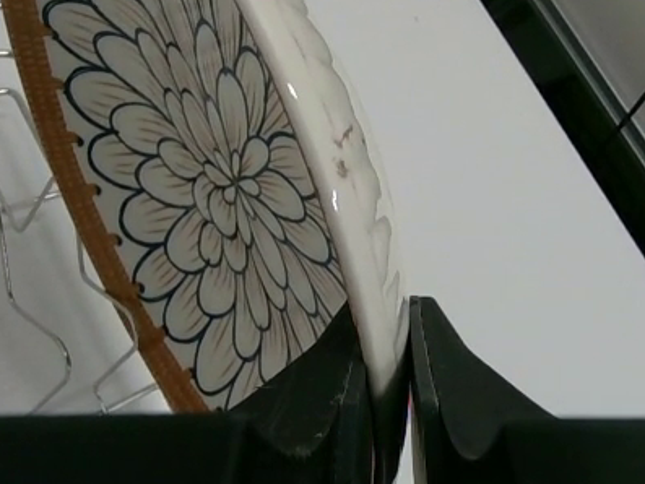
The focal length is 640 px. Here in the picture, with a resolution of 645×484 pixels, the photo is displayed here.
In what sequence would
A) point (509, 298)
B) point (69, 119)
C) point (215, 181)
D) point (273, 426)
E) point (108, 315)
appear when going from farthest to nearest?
point (509, 298)
point (108, 315)
point (69, 119)
point (215, 181)
point (273, 426)

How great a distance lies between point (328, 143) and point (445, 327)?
0.043 meters

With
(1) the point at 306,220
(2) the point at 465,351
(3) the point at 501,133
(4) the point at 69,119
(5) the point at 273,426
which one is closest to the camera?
(5) the point at 273,426

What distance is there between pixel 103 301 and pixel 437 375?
285 millimetres

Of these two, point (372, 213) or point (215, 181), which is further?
point (215, 181)

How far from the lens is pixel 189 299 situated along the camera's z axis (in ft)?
0.810

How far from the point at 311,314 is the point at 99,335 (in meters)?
0.186

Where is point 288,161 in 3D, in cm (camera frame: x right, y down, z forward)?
(-0.9, -2.2, 17.3)

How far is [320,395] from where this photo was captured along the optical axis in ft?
0.290

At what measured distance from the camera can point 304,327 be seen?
19.7 centimetres

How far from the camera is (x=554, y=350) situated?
0.445 m

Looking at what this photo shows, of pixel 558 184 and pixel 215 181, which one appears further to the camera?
pixel 558 184

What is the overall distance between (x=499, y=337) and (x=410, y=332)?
0.333 metres

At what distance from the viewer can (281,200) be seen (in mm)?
183

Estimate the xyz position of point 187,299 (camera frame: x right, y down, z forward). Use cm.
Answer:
(-5.0, 2.1, 24.7)

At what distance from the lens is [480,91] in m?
0.523

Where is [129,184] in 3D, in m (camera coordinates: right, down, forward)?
(-0.070, -0.021, 0.242)

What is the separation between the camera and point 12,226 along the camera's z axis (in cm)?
34.5

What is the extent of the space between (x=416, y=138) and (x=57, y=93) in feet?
0.964

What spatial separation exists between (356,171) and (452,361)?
3.4cm

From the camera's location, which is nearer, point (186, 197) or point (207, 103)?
point (207, 103)

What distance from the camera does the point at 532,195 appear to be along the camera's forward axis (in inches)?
19.66

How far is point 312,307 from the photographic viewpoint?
0.617 feet
